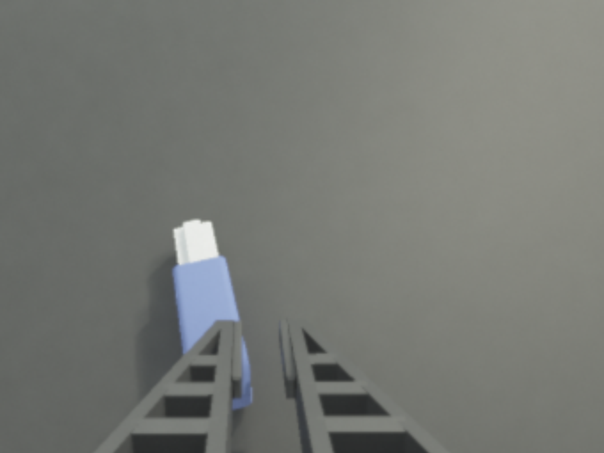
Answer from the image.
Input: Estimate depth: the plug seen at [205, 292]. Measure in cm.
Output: Estimated at 11.0 centimetres.
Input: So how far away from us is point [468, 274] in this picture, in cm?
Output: It's about 13.6 centimetres away.
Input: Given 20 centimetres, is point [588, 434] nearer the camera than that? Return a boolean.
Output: True
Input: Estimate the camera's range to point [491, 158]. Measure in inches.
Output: Approximately 6.5 inches.
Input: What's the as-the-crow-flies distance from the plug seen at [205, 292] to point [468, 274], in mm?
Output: Best guess: 80 millimetres.
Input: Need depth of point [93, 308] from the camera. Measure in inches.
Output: The depth is 4.7 inches.
